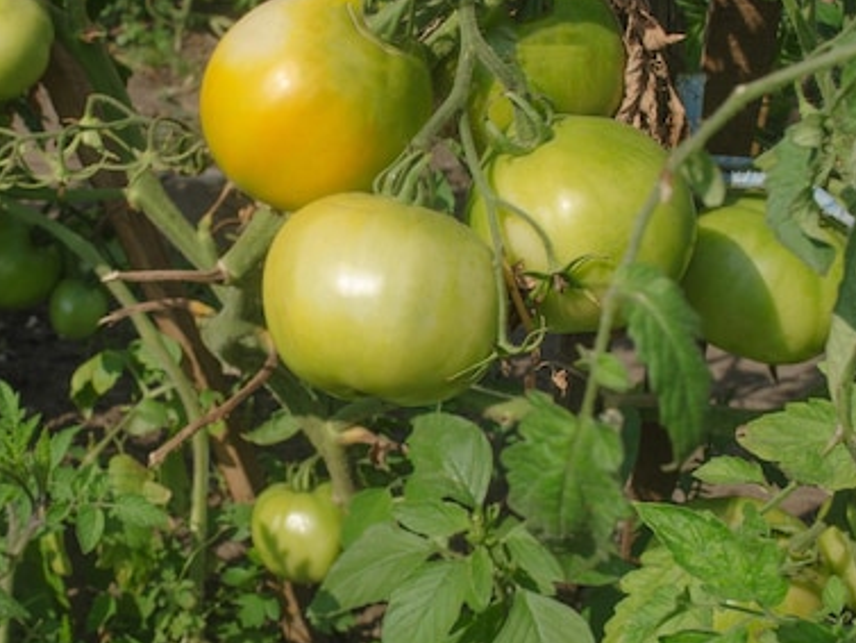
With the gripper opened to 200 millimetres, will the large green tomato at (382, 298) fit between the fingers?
yes

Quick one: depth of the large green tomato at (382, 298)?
695 millimetres, roughly.

